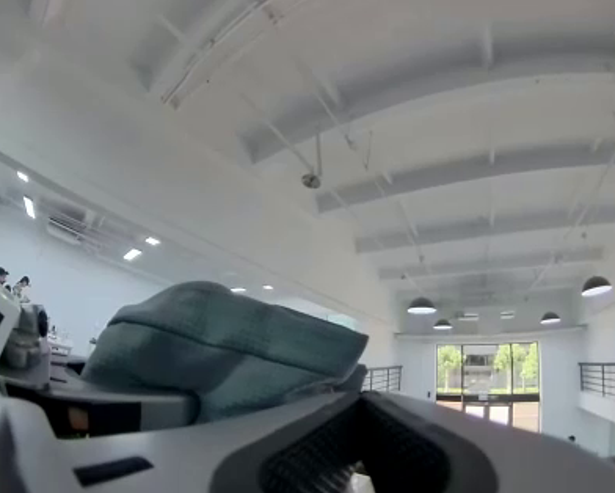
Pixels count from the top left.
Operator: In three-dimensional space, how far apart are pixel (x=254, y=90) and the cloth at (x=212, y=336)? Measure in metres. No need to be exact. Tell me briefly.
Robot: They're about 2.8 m apart.
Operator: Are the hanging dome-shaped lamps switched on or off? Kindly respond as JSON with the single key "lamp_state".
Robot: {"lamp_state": "on"}
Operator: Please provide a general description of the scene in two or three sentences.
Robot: The photo shows a spacious, bright interior with a high white ceiling crossed by beams and several hanging dome-shaped lamps. In the foreground, a dark teal, fabric-like item lies beyond the grey and black parts of the gripper. A glazed entrance in the background looks out onto green trees.
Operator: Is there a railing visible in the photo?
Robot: Yes, there is.
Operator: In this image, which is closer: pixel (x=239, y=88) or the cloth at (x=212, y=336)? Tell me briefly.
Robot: The cloth at (x=212, y=336) is in front.
